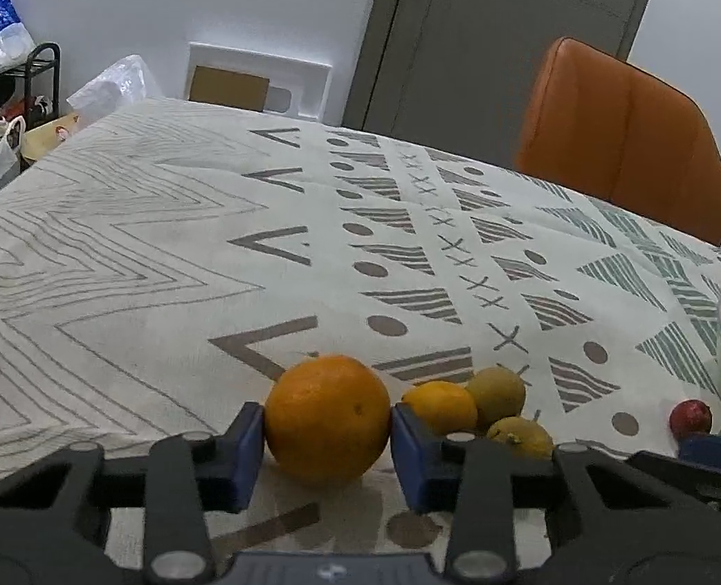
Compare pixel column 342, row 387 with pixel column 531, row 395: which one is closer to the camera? Pixel column 342, row 387
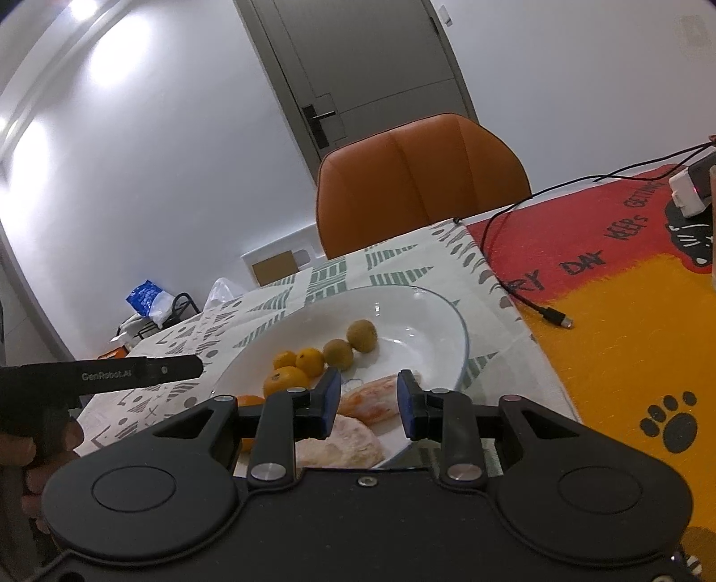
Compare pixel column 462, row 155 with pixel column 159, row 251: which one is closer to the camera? Pixel column 462, row 155
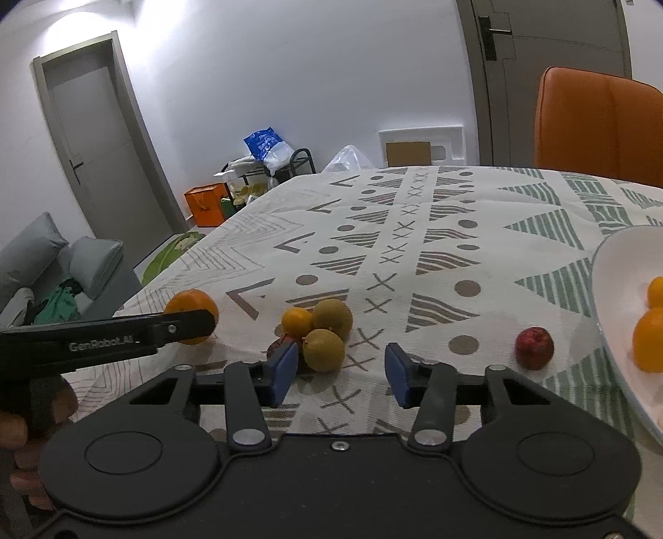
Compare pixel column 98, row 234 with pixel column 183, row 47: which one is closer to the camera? Pixel column 183, row 47
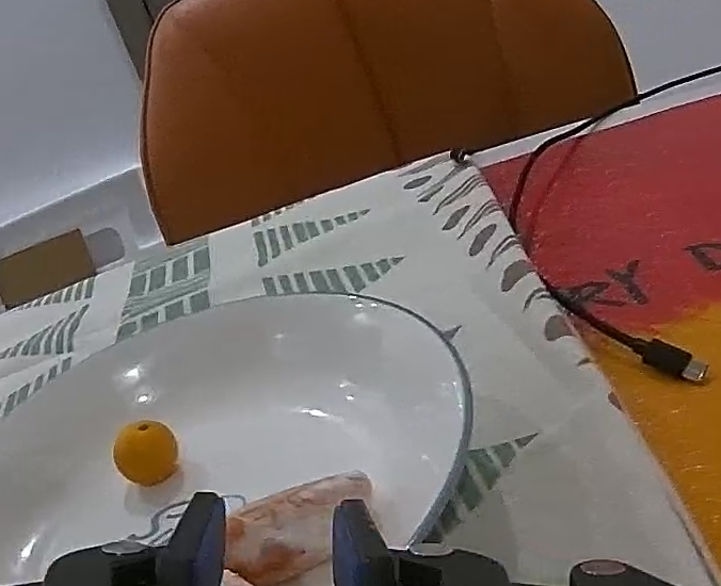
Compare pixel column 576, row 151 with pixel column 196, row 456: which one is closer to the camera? Pixel column 196, row 456
